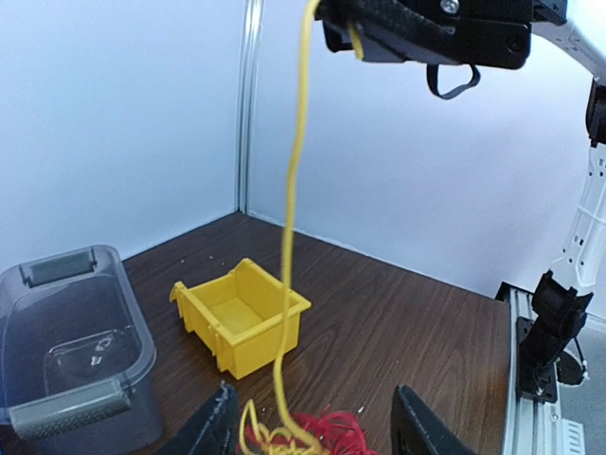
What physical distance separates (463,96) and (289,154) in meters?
0.431

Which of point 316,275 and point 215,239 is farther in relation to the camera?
point 215,239

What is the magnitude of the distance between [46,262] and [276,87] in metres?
0.632

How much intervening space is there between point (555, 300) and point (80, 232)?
0.792 meters

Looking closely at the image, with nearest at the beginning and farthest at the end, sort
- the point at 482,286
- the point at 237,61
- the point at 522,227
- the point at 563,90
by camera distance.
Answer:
the point at 563,90
the point at 522,227
the point at 482,286
the point at 237,61

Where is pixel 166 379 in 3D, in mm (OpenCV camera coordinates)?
(-180, 176, 340)

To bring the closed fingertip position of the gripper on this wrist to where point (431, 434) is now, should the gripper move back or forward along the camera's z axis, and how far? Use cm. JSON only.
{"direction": "back", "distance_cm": 3.0}

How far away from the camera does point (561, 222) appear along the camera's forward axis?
19.74 inches

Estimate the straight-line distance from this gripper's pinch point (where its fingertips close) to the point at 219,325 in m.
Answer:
0.268

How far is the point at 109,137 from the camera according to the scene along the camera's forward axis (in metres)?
0.496

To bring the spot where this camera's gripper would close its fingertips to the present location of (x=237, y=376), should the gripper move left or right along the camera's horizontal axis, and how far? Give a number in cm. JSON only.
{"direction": "left", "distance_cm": 9.1}

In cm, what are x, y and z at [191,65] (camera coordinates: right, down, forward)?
(-26.4, -37.7, 60.0)

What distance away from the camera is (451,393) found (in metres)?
0.356

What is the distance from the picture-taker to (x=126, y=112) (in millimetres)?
510

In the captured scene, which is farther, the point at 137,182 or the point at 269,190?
the point at 269,190

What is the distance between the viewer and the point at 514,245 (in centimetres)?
56.9

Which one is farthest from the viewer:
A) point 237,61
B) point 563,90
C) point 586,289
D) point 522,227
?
point 237,61

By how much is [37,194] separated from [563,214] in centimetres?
97.0

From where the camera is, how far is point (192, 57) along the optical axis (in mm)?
593

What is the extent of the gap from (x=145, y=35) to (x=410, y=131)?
0.568m

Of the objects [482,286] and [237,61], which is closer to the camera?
[482,286]

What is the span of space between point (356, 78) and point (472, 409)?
643mm

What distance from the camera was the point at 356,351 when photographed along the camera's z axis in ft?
1.394

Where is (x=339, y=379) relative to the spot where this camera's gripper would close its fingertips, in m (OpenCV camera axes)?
(0.034, 0.127, 0.284)

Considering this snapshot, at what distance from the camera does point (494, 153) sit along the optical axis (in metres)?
0.533

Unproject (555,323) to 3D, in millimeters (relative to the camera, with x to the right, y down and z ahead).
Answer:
(336, 119, 339)

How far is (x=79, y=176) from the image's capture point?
46.5 centimetres
